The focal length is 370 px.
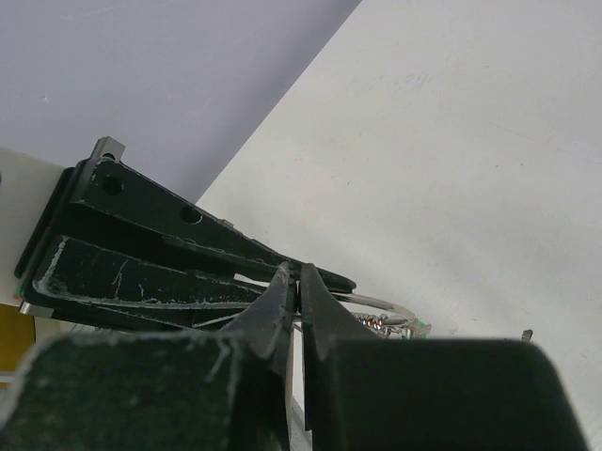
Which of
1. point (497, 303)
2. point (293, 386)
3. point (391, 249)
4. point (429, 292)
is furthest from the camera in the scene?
point (391, 249)

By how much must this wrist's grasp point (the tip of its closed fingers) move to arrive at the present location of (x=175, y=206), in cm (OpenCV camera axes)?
(-5.3, -2.7, 0.8)

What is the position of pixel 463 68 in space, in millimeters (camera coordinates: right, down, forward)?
(240, -239, 542)

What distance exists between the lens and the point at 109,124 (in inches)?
26.25

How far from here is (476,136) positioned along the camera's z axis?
0.49 meters

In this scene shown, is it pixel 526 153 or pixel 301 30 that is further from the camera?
pixel 301 30

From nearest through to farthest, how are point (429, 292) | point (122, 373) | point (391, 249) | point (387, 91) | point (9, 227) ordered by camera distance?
1. point (122, 373)
2. point (9, 227)
3. point (429, 292)
4. point (391, 249)
5. point (387, 91)

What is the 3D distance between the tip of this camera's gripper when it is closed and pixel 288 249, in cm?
44.0

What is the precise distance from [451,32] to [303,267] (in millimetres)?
602

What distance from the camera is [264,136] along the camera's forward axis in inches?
29.19

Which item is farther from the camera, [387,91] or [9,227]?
[387,91]

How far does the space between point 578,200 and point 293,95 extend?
0.53 meters

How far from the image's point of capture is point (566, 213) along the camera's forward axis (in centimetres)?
39.2

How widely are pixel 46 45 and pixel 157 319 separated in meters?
0.62

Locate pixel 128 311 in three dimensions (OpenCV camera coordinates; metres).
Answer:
(-0.071, 0.034, 0.148)

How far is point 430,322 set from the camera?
0.42 m

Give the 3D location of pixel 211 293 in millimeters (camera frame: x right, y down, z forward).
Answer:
(-38, 28, 154)

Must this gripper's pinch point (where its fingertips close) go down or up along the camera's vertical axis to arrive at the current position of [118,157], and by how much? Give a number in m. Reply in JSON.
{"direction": "up", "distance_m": 0.050}

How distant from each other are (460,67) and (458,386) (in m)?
0.61

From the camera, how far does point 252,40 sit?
724mm

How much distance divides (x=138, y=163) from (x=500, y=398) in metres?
0.80

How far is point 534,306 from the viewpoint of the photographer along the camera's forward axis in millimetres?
374

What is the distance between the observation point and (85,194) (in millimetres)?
139

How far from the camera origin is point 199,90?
2.370ft

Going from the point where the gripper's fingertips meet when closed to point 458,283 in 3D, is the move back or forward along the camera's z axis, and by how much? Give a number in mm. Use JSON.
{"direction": "forward", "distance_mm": 276}

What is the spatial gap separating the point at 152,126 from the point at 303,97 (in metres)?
0.30

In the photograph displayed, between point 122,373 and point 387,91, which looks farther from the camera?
point 387,91
